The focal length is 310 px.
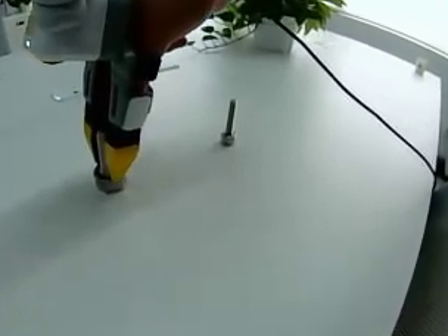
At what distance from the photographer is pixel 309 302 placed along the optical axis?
8.72 inches

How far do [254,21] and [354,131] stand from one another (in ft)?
1.705

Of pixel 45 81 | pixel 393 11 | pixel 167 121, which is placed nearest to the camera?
pixel 167 121

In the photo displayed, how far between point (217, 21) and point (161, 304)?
35.08 inches

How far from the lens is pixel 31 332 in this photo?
16.3cm

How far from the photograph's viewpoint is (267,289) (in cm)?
22.8

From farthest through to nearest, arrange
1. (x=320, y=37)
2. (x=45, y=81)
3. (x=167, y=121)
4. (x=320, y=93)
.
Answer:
(x=320, y=37) → (x=320, y=93) → (x=45, y=81) → (x=167, y=121)

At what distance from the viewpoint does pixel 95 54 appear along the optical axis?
198mm

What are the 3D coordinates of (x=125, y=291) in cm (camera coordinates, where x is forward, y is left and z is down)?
(20.8, 7.2, 9.0)

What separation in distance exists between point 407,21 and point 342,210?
2.333 metres

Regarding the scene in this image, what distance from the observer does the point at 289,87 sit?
660 millimetres

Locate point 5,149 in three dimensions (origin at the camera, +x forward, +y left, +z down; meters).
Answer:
(0.348, 0.293, -0.036)

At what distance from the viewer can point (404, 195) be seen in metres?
0.375

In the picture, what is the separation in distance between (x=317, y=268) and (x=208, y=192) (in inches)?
5.26

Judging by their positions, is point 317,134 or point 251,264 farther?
point 317,134

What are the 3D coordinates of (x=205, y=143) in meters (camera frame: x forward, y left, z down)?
(0.401, 0.023, -0.032)

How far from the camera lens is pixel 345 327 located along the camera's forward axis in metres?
0.205

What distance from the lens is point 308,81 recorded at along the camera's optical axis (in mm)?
727

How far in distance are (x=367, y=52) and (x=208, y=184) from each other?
1553 millimetres

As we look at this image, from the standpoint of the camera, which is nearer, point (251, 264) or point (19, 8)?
point (251, 264)

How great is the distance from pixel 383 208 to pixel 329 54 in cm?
97.2

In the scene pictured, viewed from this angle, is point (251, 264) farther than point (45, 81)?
No

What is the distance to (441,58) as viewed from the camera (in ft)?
5.845
